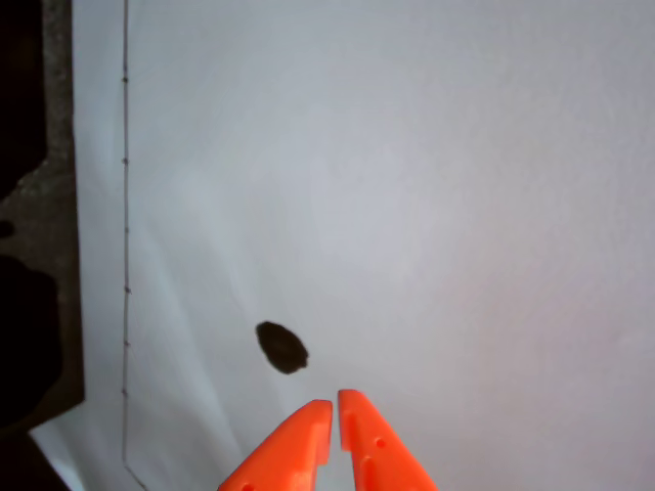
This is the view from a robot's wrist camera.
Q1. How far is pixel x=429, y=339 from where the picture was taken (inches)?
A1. 4.3 inches

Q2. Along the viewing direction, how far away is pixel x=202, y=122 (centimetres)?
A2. 14.4 centimetres

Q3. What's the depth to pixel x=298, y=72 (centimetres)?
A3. 11.7 centimetres

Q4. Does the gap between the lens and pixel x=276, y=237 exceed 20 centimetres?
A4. no

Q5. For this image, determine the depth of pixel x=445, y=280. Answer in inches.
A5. 4.0 inches

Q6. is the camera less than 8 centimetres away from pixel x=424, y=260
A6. no

